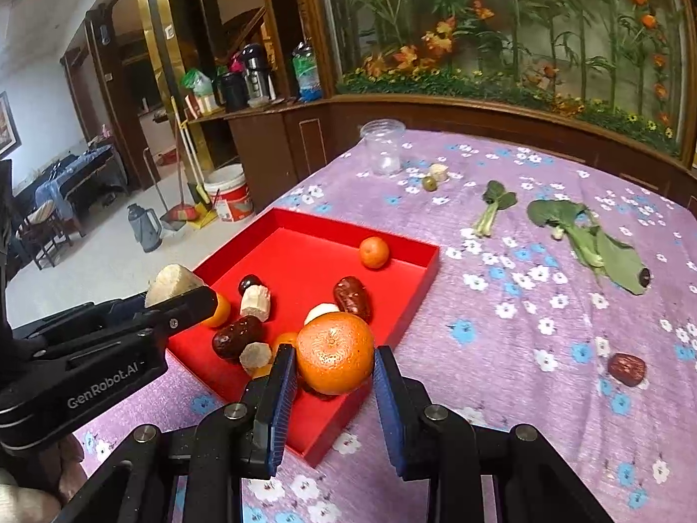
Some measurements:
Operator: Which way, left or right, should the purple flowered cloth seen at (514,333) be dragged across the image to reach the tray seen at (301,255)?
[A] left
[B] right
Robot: A
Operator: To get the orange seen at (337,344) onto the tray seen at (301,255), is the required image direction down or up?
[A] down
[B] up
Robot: B
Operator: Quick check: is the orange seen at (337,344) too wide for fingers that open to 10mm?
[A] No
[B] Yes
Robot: B
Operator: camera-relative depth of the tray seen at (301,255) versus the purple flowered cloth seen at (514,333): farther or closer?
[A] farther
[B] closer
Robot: A
